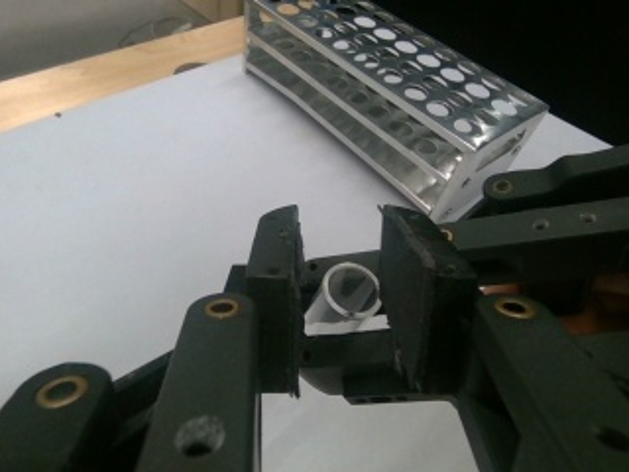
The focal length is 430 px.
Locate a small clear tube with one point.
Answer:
(350, 294)

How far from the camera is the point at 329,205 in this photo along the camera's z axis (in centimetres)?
32.0

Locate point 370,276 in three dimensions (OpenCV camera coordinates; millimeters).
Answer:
(15, 11, 113)

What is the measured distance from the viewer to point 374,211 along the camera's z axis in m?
0.32

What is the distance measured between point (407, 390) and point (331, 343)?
22 mm

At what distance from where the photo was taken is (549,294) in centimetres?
12.3

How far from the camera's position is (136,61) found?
1.432 feet

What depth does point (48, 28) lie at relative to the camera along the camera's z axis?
165.5 cm

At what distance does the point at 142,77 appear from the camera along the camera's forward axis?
1.377 ft

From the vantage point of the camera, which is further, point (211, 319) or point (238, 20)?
point (238, 20)

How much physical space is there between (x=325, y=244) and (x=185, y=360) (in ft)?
0.78

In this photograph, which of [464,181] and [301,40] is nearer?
[464,181]

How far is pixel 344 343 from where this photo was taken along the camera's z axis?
0.335 ft

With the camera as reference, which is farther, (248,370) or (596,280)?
(596,280)

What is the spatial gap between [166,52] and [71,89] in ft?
0.37

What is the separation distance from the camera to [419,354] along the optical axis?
7.8 cm

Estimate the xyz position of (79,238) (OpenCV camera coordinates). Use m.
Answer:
(-0.149, 0.002, 0.263)

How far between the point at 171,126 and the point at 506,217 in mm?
300
